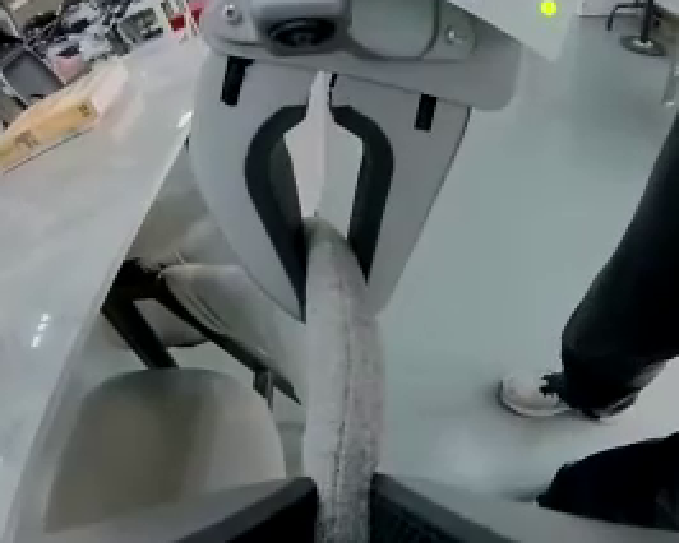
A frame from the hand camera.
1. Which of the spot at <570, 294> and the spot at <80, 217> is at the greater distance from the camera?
spot at <570, 294>
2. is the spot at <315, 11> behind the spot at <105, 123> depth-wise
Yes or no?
no
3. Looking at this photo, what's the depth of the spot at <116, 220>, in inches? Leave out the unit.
12.8
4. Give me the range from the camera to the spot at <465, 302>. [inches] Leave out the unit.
42.7
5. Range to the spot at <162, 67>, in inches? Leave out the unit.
24.5
